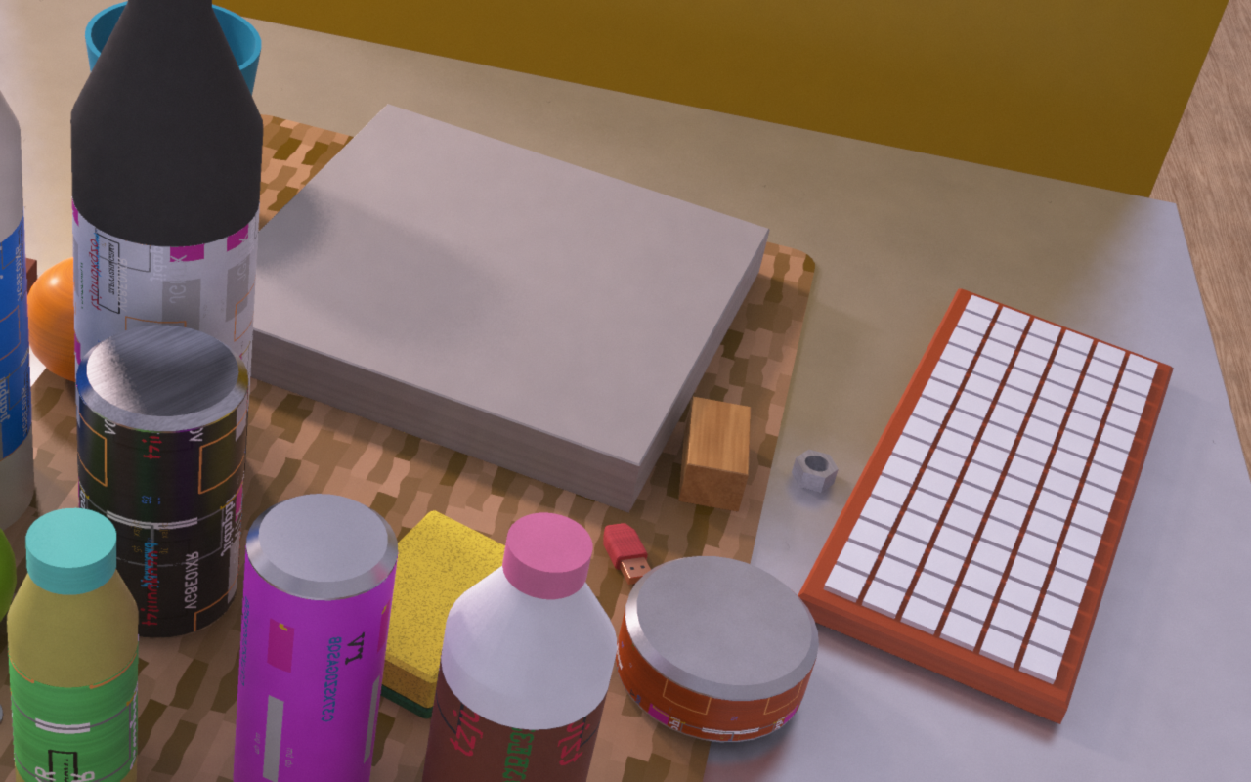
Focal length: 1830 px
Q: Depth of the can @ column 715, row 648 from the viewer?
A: 77.3 centimetres
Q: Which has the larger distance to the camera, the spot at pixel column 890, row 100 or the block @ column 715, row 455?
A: The spot at pixel column 890, row 100
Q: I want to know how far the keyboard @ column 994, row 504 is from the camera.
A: 91.3 centimetres
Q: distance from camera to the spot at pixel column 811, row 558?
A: 88.5 centimetres
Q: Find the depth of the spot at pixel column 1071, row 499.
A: 92.9 centimetres
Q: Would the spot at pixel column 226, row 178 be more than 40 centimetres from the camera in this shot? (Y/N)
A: Y
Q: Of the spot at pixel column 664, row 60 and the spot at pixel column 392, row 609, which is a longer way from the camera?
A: The spot at pixel column 664, row 60
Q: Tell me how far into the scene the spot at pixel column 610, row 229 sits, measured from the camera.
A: 102.2 centimetres
